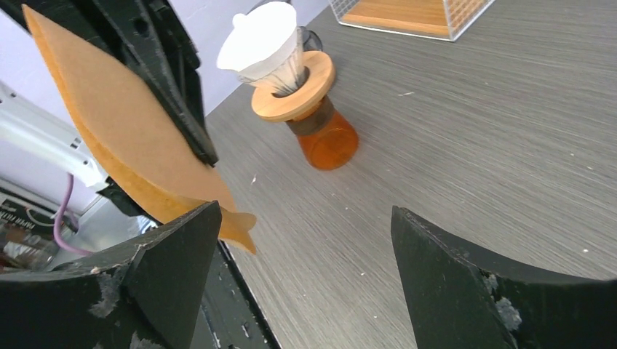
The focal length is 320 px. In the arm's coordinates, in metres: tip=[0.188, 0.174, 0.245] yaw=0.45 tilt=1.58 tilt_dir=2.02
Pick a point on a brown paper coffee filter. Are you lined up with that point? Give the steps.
Brown paper coffee filter: pixel (166, 205)
Going straight down, the gripper lands at: (416, 329)
Gap right in the image ≈ -0.050 m
Gap up in the image ≈ -0.004 m
Image right, in the arm's axes = (cos(yaw), sin(yaw)) = (cos(0.45), sin(0.45)) = (0.900, 0.435)
Image up, in the arm's axes = (-sin(yaw), cos(yaw)) = (-0.435, 0.900)
Move = gap right × image right + gap up × image up = -0.050 × (0.900, 0.435) + (-0.004) × (-0.435, 0.900) = (-0.043, -0.025) m
Goal = tip + move = (0.188, 0.174) + (-0.043, -0.025) = (0.145, 0.149) m
Distance to move = √((-0.043)² + (-0.025)²) = 0.050 m
Lined up (within 0.02 m)? 0.050 ≥ 0.02, so no
